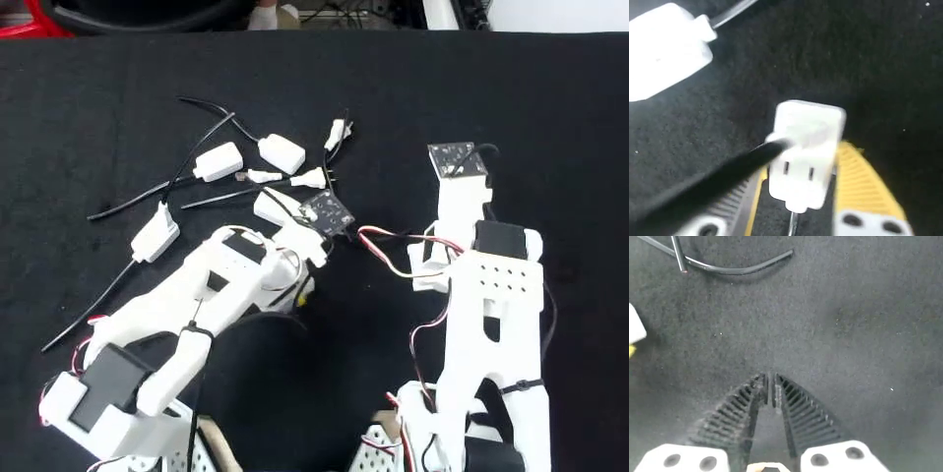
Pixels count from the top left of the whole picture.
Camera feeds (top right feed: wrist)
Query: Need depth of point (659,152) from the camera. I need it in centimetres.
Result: 13.4 cm
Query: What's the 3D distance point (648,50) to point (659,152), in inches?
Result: 2.4 in
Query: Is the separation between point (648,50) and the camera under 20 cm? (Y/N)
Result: Y
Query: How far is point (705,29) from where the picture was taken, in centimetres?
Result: 10.9 cm
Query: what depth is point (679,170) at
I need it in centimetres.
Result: 13.5 cm
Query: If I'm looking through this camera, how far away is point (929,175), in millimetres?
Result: 118 mm
